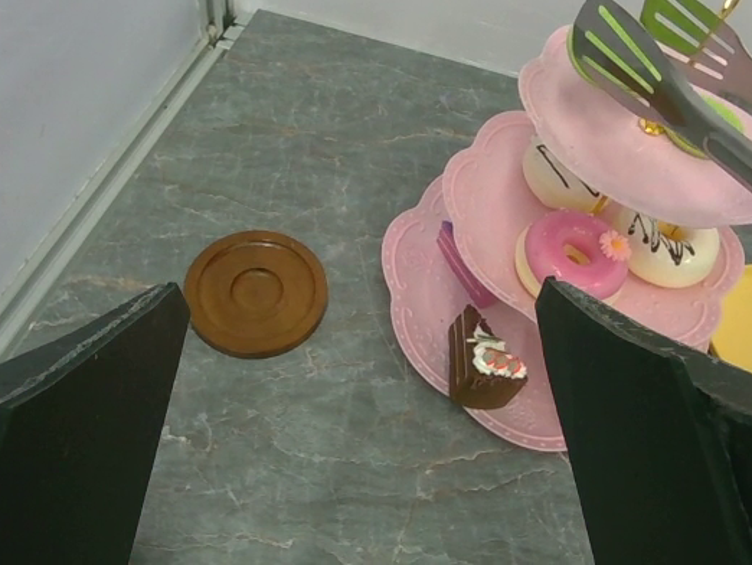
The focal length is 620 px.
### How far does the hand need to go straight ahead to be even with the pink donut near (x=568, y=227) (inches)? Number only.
6.5

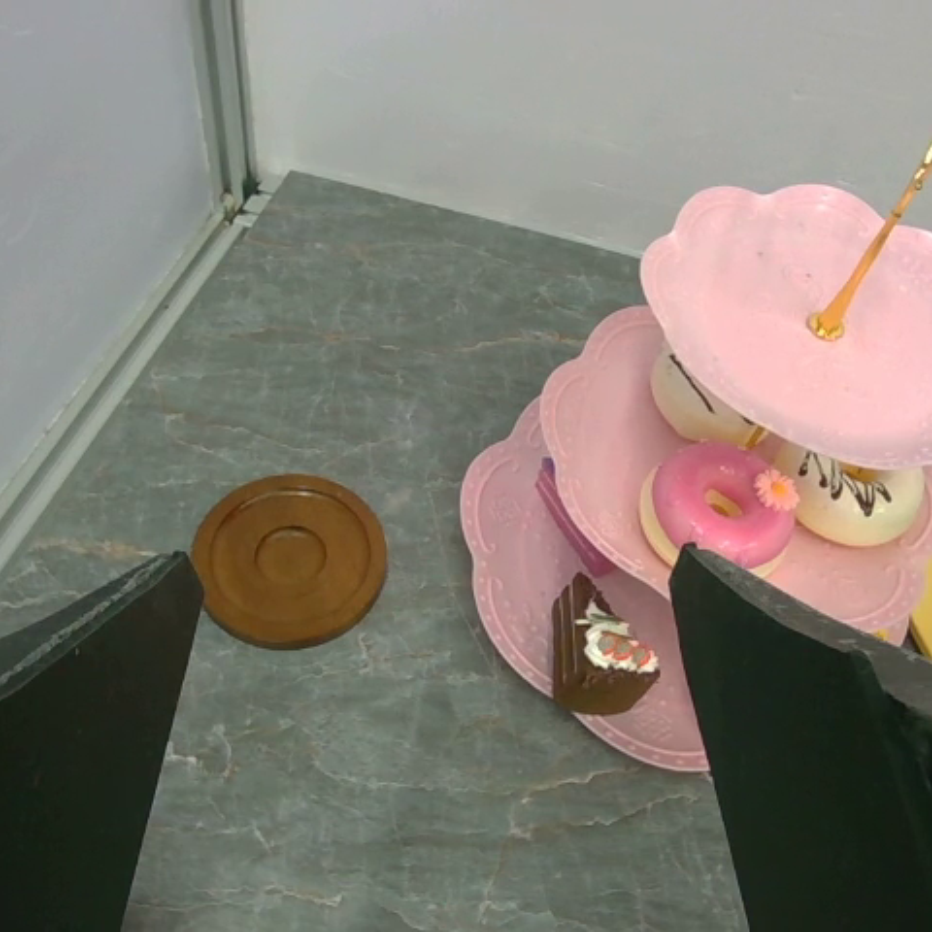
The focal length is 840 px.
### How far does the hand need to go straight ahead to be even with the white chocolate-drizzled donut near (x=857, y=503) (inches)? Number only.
5.8

